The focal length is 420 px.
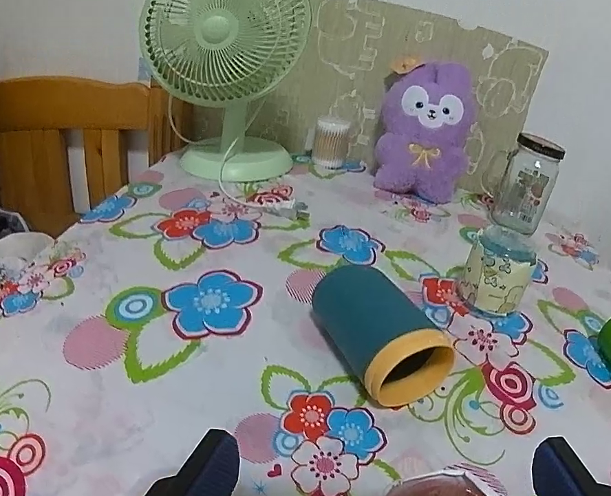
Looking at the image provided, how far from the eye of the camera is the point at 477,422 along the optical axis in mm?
265

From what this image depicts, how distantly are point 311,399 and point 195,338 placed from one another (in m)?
0.105

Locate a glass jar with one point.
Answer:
(530, 182)

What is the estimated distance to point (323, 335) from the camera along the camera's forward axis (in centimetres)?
33.3

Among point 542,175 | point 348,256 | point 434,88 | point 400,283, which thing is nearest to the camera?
point 400,283

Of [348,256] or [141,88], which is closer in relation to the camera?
[348,256]

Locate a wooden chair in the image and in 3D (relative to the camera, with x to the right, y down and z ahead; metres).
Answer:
(57, 145), at (-0.538, -0.238, 0.783)

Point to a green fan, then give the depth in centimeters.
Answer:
[228,48], 46.8 centimeters

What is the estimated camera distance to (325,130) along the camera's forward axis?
66.2 cm

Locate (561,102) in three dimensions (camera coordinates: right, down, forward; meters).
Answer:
(0.413, -0.266, 0.592)

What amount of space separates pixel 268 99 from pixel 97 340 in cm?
52.4

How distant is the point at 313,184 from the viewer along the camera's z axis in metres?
0.616

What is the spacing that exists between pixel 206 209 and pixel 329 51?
1.125 feet

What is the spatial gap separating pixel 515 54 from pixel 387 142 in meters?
0.266

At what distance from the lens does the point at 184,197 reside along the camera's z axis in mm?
534

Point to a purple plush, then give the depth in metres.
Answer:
(427, 134), 0.579 metres

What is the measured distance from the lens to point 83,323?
0.319 metres

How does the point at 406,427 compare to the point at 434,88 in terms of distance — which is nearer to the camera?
the point at 406,427

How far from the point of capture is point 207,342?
1.036 feet

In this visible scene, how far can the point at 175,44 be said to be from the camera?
0.469 m

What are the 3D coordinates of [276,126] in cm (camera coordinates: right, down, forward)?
(-5.6, -21.3, 72.6)

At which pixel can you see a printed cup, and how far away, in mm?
(496, 282), 363 mm
